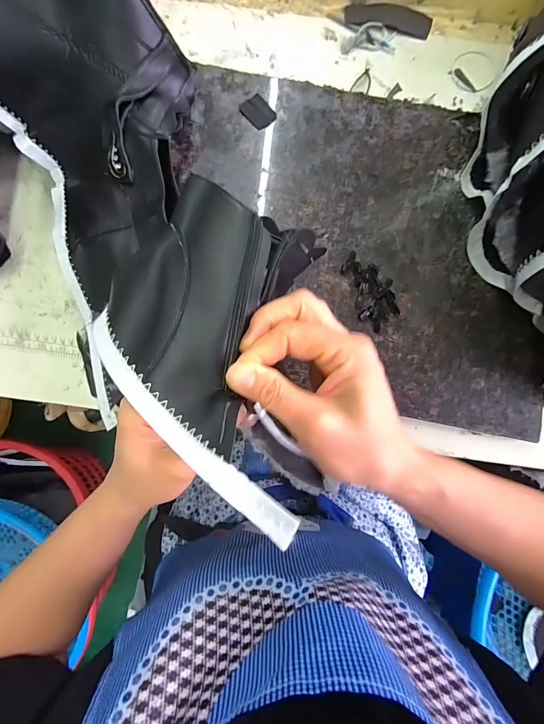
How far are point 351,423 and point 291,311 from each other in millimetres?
76

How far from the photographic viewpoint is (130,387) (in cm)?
20.5

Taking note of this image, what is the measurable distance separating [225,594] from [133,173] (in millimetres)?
371

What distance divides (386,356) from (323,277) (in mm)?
111

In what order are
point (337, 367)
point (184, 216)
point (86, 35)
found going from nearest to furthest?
point (337, 367)
point (184, 216)
point (86, 35)

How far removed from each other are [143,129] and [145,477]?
32.1cm

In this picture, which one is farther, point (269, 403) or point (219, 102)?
point (219, 102)

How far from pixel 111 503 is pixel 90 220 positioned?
0.884 feet

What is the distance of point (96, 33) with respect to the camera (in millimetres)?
335

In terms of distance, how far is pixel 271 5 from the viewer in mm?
425

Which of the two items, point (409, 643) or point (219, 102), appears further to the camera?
point (219, 102)

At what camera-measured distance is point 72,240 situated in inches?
13.45

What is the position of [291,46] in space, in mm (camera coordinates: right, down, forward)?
(24, -389, 421)

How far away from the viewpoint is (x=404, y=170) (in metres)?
0.386

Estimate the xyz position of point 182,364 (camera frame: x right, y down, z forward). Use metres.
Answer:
(-0.056, 0.002, 0.212)

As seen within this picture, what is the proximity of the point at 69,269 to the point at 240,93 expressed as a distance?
0.908 feet

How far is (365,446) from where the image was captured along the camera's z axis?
19.2 centimetres

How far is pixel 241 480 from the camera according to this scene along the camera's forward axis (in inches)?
7.02

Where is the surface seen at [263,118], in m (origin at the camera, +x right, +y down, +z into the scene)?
(-0.010, -0.277, 0.389)

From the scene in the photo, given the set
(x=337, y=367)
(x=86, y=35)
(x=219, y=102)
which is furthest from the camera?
(x=219, y=102)

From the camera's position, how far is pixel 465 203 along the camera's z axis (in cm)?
38.2

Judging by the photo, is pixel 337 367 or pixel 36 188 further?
pixel 36 188

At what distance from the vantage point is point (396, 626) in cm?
22.1
